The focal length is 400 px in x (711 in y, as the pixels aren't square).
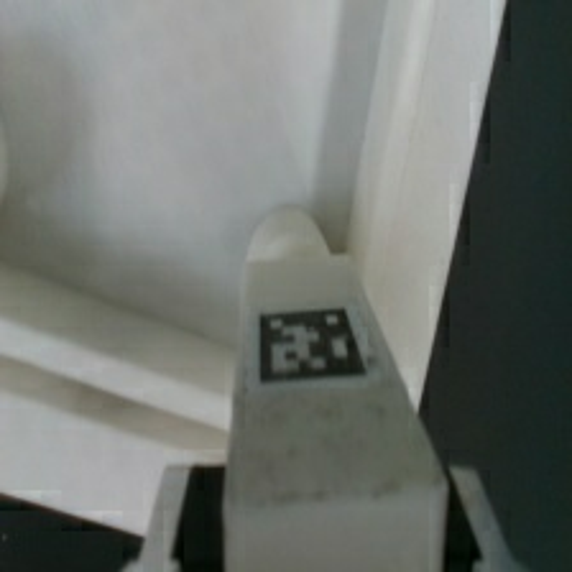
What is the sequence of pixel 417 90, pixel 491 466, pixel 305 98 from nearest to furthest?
pixel 417 90, pixel 305 98, pixel 491 466

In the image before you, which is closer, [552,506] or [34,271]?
[34,271]

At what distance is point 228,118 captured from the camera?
0.472ft

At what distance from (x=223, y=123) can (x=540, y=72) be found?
0.118 m

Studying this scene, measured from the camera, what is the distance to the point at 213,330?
15.5cm

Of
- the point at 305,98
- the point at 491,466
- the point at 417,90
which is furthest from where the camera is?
the point at 491,466

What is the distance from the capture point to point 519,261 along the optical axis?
16.3 centimetres

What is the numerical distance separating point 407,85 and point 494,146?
0.053 meters

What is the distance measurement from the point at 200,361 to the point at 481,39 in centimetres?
10.8

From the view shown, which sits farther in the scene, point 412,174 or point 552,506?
point 552,506

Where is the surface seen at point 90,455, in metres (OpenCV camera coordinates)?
(-0.065, 0.032, 0.133)

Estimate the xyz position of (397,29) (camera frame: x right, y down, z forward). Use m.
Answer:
(0.034, -0.046, 0.130)

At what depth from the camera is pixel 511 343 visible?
169 mm

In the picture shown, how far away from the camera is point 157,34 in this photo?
13.8 centimetres

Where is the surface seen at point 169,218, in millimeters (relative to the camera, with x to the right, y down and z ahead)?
(-44, -13, 148)

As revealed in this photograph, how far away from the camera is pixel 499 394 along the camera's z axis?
172 millimetres

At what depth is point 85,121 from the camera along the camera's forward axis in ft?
0.459

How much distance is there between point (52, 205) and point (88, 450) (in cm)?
5.1

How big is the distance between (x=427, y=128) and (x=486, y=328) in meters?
0.067

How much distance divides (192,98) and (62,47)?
0.043 metres

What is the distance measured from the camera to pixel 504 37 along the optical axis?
148 millimetres

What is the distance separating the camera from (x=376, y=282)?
13.3 cm

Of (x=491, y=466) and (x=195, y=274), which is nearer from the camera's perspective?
(x=195, y=274)
